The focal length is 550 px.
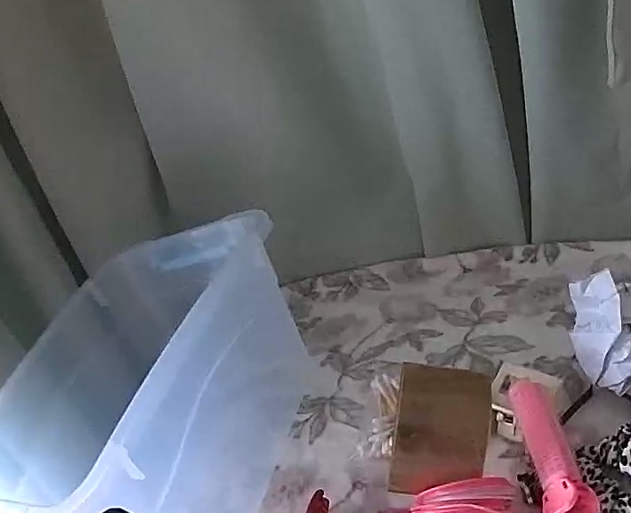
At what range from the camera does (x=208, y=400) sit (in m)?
0.360

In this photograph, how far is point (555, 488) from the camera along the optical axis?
275 millimetres

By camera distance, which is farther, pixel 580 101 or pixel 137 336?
pixel 137 336

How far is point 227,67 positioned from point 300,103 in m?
0.078

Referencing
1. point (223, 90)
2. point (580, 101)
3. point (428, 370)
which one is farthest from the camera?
point (223, 90)

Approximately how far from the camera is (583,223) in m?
0.518

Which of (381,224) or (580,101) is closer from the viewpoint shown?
(580,101)

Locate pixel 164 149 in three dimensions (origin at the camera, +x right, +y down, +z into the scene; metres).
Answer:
(-0.163, -0.123, 0.574)

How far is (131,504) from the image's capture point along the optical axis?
273mm

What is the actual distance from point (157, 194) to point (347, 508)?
1.378ft

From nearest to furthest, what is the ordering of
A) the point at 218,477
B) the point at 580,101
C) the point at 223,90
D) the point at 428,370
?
the point at 428,370
the point at 218,477
the point at 580,101
the point at 223,90

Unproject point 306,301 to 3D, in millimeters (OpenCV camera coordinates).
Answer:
(-10, 52, 633)

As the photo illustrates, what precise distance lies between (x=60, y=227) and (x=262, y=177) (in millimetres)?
253

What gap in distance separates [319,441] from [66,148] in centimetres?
41.4

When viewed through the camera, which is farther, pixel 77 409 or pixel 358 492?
pixel 77 409

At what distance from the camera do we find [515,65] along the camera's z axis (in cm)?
43.6

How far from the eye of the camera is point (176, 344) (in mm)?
332

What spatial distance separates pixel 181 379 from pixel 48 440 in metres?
0.203

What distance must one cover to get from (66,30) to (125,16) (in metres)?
0.073

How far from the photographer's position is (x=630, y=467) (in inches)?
10.42

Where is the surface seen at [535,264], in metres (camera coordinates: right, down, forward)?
(0.223, 0.001, 0.533)

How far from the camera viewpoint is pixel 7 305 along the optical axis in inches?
20.22

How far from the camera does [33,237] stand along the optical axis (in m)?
0.545
